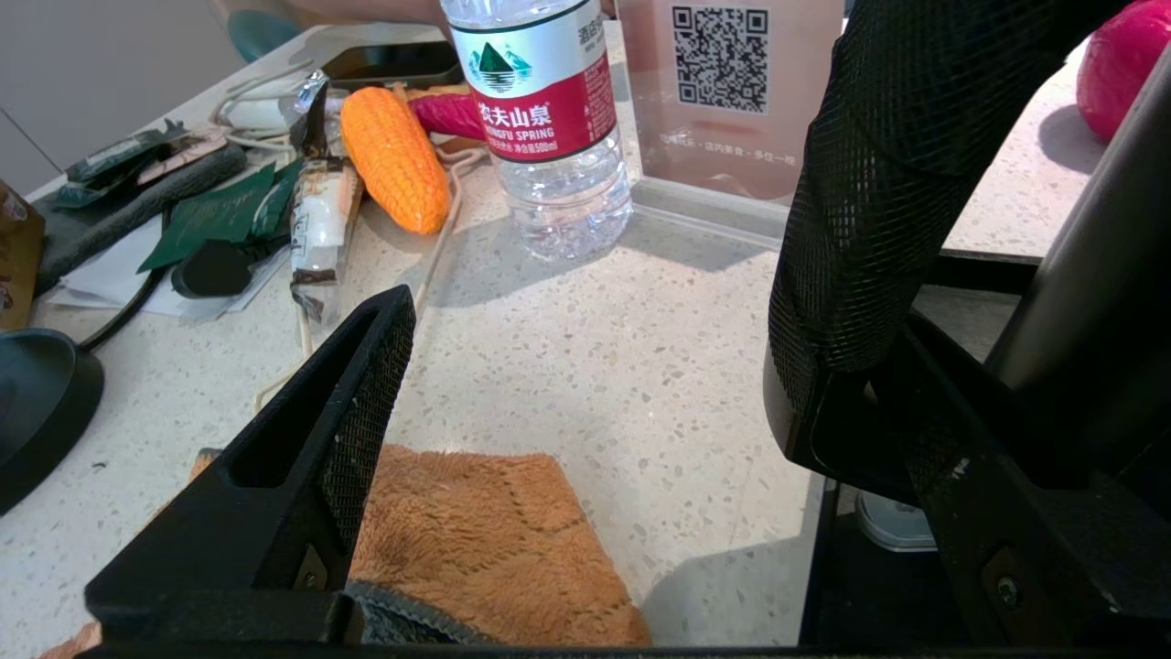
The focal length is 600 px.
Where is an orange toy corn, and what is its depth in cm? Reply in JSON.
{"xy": [388, 145], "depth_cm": 34.5}
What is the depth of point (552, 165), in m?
0.263
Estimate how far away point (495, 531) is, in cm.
18.0
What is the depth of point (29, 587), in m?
0.232
